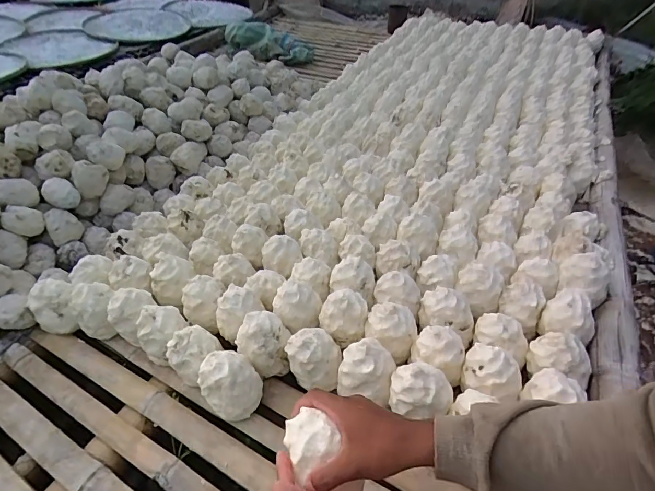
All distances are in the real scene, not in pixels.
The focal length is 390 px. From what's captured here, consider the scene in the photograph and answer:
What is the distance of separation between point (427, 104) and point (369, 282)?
822 mm

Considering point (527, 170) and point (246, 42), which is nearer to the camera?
point (527, 170)

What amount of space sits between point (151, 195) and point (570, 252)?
1.00 meters

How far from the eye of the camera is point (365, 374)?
570 millimetres

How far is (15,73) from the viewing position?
2.05m

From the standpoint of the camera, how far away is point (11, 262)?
2.689ft

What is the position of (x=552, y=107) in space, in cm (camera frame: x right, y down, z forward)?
(80.6, -49.4, 138.2)

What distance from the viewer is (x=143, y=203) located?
3.328 ft

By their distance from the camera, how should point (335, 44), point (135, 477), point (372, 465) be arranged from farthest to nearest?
point (335, 44), point (135, 477), point (372, 465)

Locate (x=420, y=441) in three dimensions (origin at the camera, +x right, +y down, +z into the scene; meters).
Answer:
(0.090, 0.190, 0.375)

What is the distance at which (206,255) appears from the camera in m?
0.81

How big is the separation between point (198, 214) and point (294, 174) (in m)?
0.29

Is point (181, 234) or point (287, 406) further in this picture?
point (181, 234)

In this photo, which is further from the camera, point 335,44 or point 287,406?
point 335,44

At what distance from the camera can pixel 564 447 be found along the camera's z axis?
336 mm

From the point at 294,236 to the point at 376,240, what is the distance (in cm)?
18.3

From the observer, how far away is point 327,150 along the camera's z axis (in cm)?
113.5

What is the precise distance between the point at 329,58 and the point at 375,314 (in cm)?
190.8

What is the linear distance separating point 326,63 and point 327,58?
11.1cm

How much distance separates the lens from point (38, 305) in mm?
725

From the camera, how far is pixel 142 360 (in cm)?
71.5

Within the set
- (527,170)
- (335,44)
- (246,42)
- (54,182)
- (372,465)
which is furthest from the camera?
(335,44)

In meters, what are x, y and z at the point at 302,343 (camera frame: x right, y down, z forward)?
(-0.039, 0.155, 0.606)
